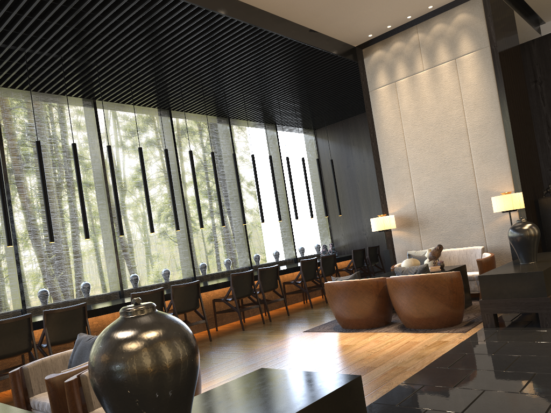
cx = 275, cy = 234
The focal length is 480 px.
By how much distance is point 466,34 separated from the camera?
22.1 feet

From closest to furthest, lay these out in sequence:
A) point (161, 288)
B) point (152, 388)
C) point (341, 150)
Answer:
1. point (152, 388)
2. point (161, 288)
3. point (341, 150)

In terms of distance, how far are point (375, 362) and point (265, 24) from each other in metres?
4.50

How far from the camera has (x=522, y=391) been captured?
2.89 m

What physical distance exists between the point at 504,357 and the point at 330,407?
93.9 inches

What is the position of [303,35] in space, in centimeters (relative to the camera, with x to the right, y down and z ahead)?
(40, -284, 681)

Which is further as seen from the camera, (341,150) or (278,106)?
(341,150)

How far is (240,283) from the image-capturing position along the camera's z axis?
274 inches

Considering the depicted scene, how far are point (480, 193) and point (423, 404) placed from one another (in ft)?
15.2

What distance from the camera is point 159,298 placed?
5.91 meters

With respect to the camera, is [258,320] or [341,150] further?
[341,150]

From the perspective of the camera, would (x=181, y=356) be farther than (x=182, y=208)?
No

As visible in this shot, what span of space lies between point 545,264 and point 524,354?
4.82ft

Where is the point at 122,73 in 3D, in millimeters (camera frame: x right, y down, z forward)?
(-2256, -2371, 7021)

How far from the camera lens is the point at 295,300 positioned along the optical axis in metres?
8.98

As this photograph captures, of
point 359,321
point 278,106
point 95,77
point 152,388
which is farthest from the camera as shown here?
point 278,106

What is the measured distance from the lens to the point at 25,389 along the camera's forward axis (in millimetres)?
3307

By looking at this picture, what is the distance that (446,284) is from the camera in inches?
190

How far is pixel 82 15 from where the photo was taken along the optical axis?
17.2ft

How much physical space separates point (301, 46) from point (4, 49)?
3.89m

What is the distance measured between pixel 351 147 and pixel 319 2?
556 cm

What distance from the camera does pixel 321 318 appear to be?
682 centimetres

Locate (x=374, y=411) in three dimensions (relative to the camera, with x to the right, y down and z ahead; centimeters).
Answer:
(61, 109, 294)
